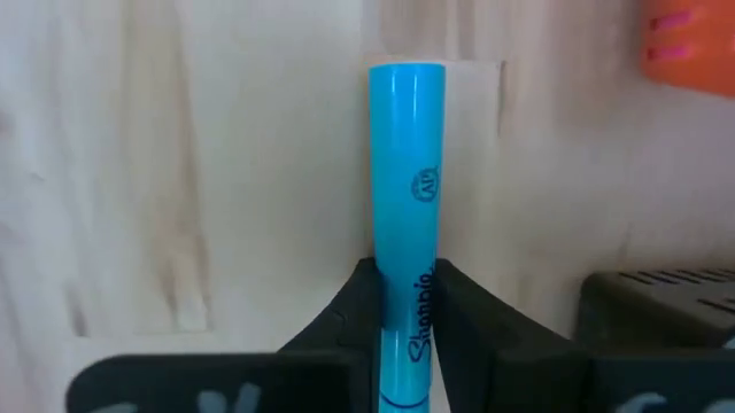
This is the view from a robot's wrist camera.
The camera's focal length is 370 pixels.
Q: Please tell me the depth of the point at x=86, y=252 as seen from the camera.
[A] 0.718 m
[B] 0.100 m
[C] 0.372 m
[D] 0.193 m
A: [B]
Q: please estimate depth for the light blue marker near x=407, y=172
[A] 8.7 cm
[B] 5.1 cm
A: [A]
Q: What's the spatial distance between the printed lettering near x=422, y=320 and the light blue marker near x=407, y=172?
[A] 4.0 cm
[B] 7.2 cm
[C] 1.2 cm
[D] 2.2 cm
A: [A]
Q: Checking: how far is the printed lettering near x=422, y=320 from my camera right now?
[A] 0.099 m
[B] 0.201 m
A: [A]
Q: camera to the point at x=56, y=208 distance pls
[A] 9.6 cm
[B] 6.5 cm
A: [A]
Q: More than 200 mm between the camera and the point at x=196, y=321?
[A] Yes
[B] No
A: [B]
